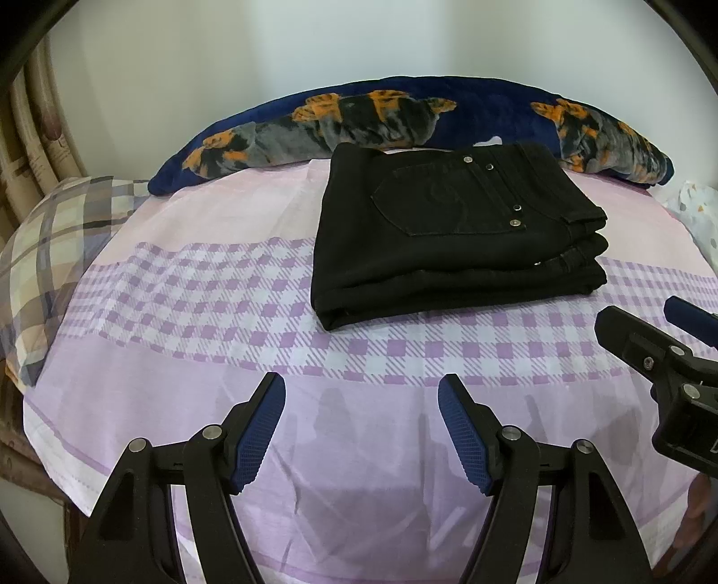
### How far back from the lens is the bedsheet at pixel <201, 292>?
9.1 inches

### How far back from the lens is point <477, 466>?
2.6 inches

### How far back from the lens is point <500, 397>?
6.0 inches

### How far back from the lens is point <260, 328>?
7.9 inches

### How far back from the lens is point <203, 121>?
17.2 inches

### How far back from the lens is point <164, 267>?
10.2 inches

